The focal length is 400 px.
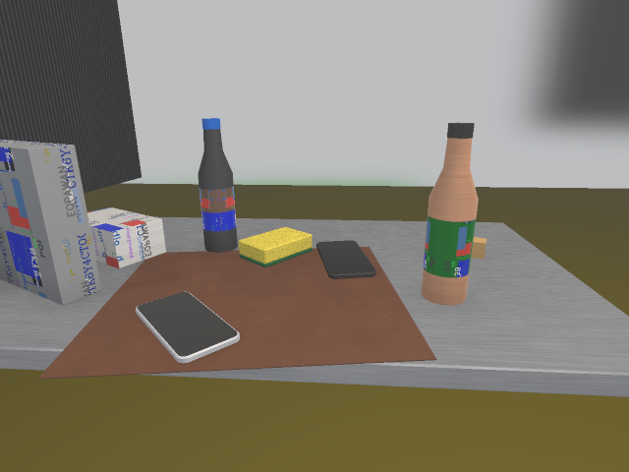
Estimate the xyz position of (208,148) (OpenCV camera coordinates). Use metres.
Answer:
(-0.179, -0.148, 0.675)

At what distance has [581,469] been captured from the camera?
1107 millimetres

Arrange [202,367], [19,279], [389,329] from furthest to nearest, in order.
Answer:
1. [19,279]
2. [389,329]
3. [202,367]

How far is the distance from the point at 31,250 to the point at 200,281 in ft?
0.730

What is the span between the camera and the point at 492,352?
16.78 inches

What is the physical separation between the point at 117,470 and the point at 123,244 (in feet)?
2.710

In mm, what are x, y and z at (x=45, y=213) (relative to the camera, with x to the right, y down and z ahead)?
(-333, -27, 493)

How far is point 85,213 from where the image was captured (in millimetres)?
536

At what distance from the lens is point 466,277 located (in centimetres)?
52.3

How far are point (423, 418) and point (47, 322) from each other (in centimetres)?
115.6

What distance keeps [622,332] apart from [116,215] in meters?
0.774

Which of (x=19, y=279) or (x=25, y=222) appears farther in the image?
(x=19, y=279)

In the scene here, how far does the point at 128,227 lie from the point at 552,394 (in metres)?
1.473

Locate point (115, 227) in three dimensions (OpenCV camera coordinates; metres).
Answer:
(-0.324, -0.014, 0.649)

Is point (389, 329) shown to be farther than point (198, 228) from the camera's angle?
No

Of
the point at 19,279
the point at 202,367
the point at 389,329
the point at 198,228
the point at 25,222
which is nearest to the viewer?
the point at 202,367

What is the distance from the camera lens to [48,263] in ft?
1.696

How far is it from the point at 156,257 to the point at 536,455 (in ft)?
3.887

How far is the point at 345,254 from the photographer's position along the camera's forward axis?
0.684 meters

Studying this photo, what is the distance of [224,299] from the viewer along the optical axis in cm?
54.4

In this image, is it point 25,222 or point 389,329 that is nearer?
point 389,329

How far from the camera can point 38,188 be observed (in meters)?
0.482

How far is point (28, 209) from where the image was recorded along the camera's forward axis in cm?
50.6
